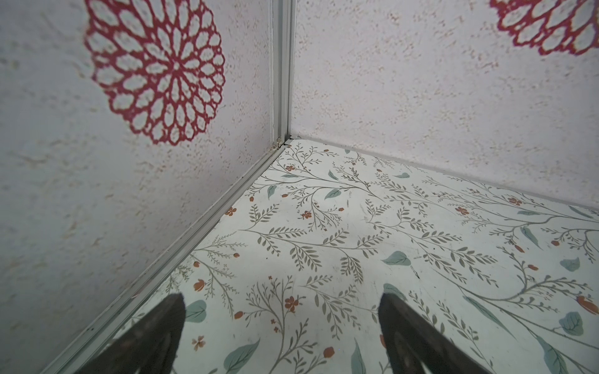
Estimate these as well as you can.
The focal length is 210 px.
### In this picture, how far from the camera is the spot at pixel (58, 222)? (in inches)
7.2in.

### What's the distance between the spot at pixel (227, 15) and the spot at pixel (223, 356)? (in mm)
370mm.

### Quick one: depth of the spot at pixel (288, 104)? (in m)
0.467m.

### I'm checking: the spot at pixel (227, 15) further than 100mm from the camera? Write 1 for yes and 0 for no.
1

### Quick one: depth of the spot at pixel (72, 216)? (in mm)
192mm.

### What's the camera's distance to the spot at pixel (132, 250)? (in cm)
25.3cm.

